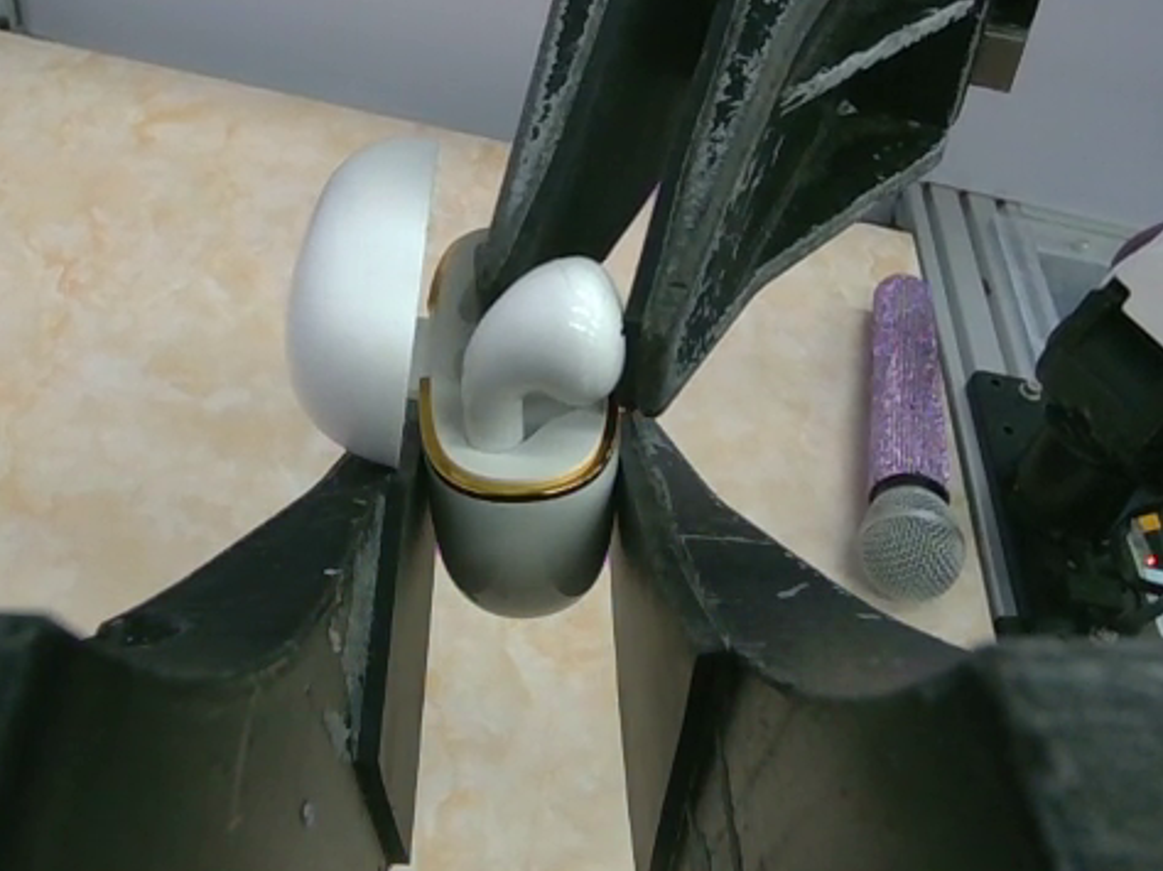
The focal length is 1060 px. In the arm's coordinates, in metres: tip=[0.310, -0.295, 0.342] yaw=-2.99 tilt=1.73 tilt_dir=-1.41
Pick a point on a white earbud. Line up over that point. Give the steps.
White earbud: pixel (548, 337)
Where the gripper would land: (517, 436)
Offset right in the image: about -0.001 m
Offset up in the image: about -0.023 m, after correcting for the viewing angle (in raw pixels, the point is above the landing spot)
Image right, in the arm's axes = (cos(yaw), sin(yaw)) = (cos(-2.99), sin(-2.99)) = (-0.989, -0.151)
Image up, in the arm's axes = (-sin(yaw), cos(yaw)) = (0.151, -0.989)
Move = offset right * image right + offset up * image up = -0.001 * (-0.989, -0.151) + (-0.023) * (0.151, -0.989) = (-0.002, 0.023) m
Goal = tip + move = (0.310, -0.295) + (-0.002, 0.023) = (0.308, -0.272) m
Distance to move = sqrt((-0.002)^2 + 0.023^2) = 0.023 m
Lined up before moving (within 0.02 m)? 0.023 >= 0.02, so no
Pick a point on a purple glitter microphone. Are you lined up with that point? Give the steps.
Purple glitter microphone: pixel (909, 543)
Where the gripper would land: (517, 436)
Offset right in the image: about 0.225 m
Offset up in the image: about 0.213 m, after correcting for the viewing angle (in raw pixels, the point is below the landing spot)
Image right, in the arm's axes = (cos(yaw), sin(yaw)) = (cos(-2.99), sin(-2.99)) = (-0.989, -0.151)
Image up, in the arm's axes = (-sin(yaw), cos(yaw)) = (0.151, -0.989)
Move = offset right * image right + offset up * image up = 0.225 * (-0.989, -0.151) + 0.213 * (0.151, -0.989) = (-0.190, -0.245) m
Goal = tip + move = (0.310, -0.295) + (-0.190, -0.245) = (0.120, -0.540) m
Distance to move = sqrt((-0.190)^2 + (-0.245)^2) = 0.310 m
Lined up (within 0.02 m)? 0.310 >= 0.02, so no
